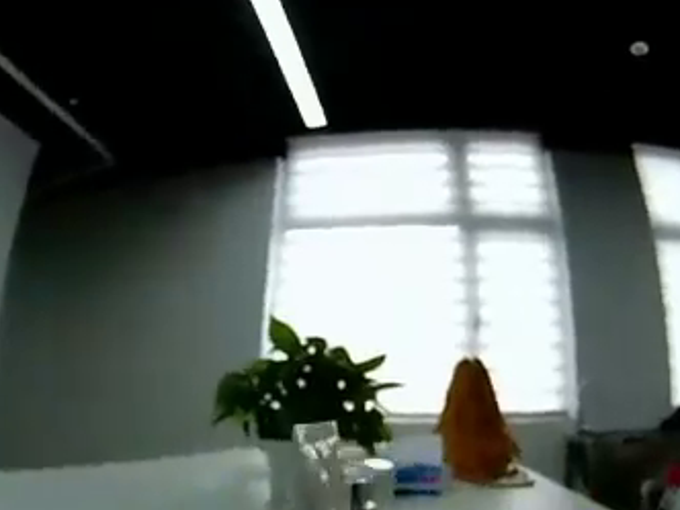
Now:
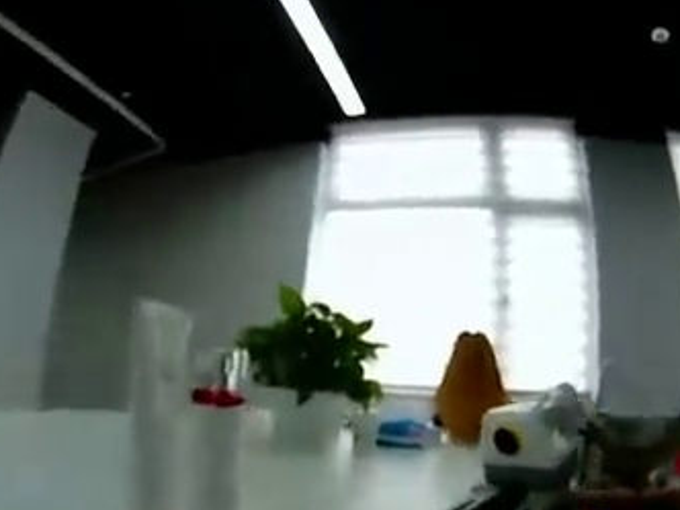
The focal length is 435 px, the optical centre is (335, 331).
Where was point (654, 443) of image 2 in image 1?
[639, 456]
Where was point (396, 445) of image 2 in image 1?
[413, 493]
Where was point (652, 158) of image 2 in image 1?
[619, 170]
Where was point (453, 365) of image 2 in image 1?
[454, 396]
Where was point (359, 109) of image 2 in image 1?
[321, 121]
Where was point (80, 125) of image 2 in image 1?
[24, 136]
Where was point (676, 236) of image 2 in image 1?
[646, 248]
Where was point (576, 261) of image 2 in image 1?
[548, 277]
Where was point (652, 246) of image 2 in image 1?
[623, 259]
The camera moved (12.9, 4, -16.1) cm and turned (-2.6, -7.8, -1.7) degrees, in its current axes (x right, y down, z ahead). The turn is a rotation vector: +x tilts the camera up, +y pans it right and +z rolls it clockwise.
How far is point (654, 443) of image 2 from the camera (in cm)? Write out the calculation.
Same point in image 1: (639, 456)
Lens distortion: too large to triangulate
Estimated depth ~ 170.0 cm
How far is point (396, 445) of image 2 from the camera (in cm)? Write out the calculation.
Same point in image 1: (413, 493)
Lens distortion: too large to triangulate
Estimated depth ~ 105.9 cm
